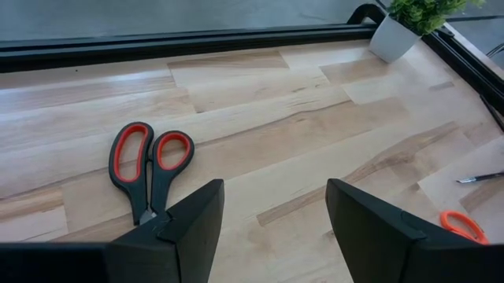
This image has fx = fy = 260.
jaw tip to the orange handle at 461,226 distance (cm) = 32.5
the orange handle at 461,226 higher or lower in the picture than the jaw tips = lower
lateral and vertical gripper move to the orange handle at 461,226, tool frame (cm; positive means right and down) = (24.3, 14.5)
